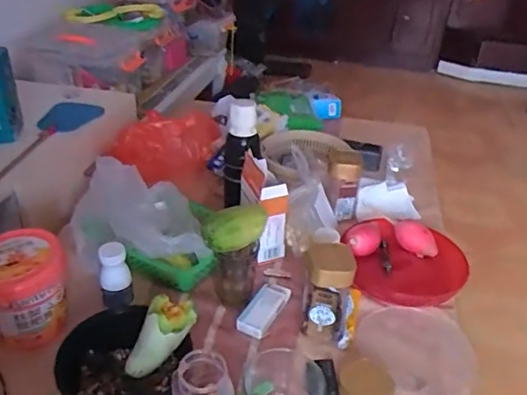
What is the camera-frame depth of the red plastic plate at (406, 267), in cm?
87.7
